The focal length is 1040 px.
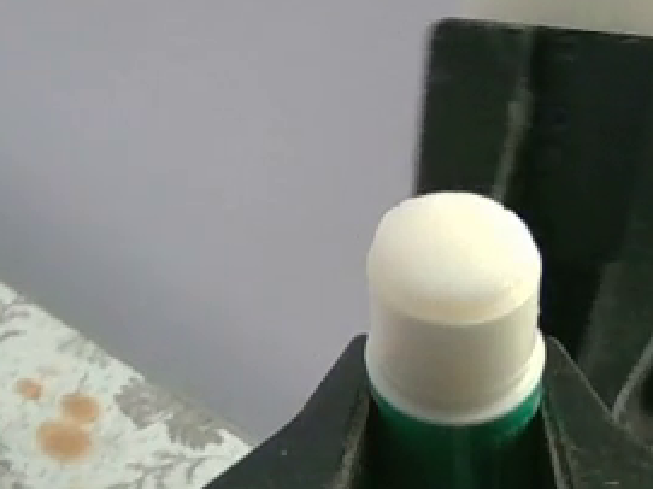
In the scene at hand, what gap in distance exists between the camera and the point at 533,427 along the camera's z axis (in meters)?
0.115

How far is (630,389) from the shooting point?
18.4cm

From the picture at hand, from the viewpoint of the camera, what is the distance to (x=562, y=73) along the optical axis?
20.8 cm

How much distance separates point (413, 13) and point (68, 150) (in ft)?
1.071

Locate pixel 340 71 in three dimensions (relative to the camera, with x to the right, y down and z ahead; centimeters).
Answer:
(1.4, -13.7, 82.2)

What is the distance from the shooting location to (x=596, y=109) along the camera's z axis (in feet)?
0.669

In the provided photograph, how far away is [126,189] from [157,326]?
0.125 m

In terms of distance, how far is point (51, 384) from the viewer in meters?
0.823

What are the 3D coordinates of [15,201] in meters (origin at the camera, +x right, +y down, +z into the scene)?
(-0.266, -0.039, 0.951)

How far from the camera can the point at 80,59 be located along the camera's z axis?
89.1 centimetres

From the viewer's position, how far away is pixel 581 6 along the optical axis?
22.5cm

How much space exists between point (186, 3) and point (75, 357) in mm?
295

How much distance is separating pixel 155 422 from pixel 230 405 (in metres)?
0.114

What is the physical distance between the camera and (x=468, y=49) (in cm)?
20.8

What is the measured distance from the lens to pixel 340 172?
2.780ft

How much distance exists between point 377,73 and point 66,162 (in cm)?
28.9

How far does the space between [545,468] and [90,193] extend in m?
0.849

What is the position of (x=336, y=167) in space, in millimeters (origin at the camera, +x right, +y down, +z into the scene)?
(11, -63, 847)

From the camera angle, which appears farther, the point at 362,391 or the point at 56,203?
the point at 56,203
